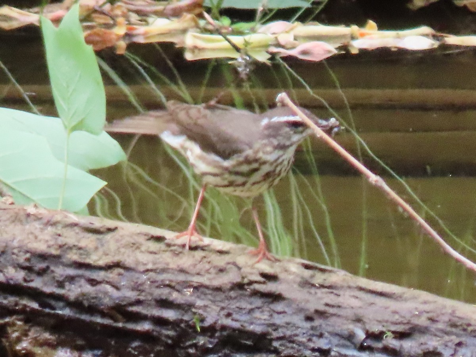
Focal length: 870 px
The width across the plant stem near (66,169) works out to 0.2 cm.
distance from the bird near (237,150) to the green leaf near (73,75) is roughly 11.0 cm
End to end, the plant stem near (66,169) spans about 5.0 cm.
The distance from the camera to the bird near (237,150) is 54.2 cm.
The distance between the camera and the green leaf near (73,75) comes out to 53.2 cm.
